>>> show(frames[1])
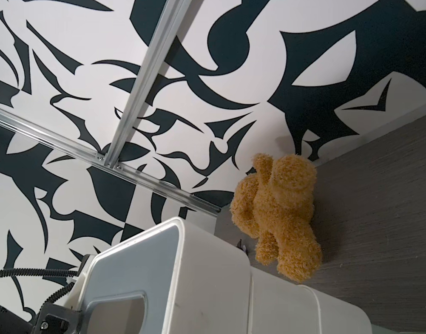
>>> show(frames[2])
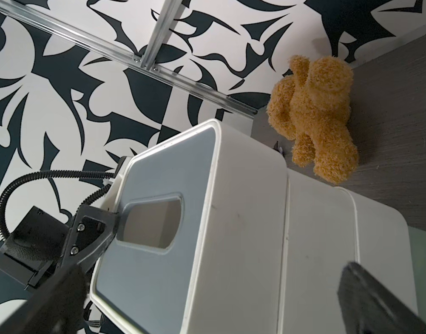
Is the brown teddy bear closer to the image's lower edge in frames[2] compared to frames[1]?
no
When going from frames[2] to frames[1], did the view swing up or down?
up
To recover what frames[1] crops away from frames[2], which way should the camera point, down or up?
down
